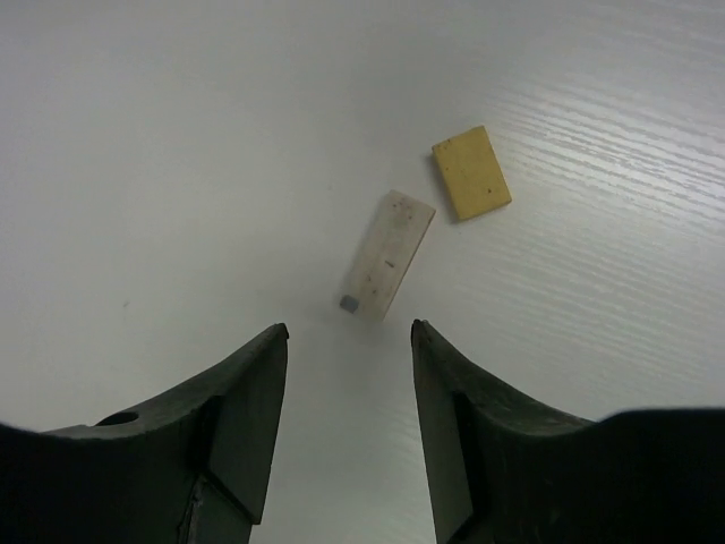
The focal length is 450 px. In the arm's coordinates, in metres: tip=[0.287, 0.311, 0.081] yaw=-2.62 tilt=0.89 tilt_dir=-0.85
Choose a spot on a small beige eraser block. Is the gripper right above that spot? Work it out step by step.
Small beige eraser block: at (467, 161)
Spot straight below the gripper: (376, 319)
Gap right in the picture ≈ 0.039 m
Gap up in the picture ≈ 0.063 m
Picture right, in the arm's axes = (cos(yaw), sin(yaw)) = (cos(-2.62), sin(-2.62)) = (-0.867, -0.498)
Picture up, in the arm's axes = (-sin(yaw), cos(yaw)) = (0.498, -0.867)
Move = gap right × picture right + gap up × picture up = 0.039 × (-0.867, -0.498) + 0.063 × (0.498, -0.867) = (-0.002, -0.074) m
Goal = tip + move = (0.287, 0.311) + (-0.002, -0.074) = (0.285, 0.237) m
Distance to move = √((-0.002)² + (-0.074)²) = 0.074 m
Lined up (within 0.02 m)? 0.074 ≥ 0.02, so no
